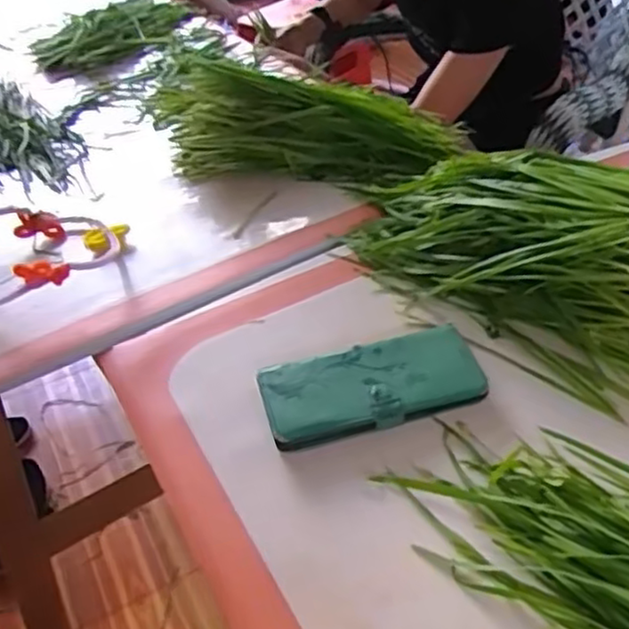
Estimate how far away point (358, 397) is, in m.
0.517
